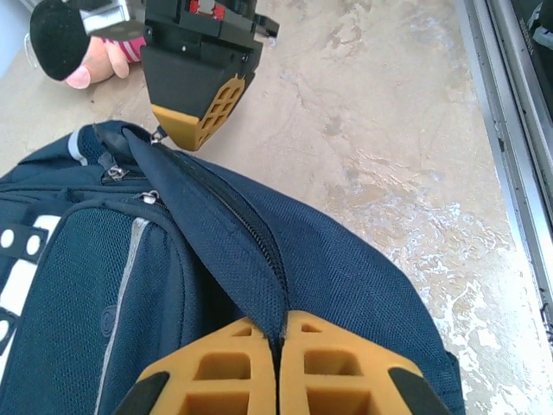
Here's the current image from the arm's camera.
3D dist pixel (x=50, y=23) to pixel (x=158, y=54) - 12.5 in
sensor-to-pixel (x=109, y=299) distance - 6.1 in
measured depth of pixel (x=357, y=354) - 2.7 in
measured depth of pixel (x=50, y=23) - 16.1 in
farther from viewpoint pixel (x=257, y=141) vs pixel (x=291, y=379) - pixel (x=257, y=141)
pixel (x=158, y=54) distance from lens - 8.0 in
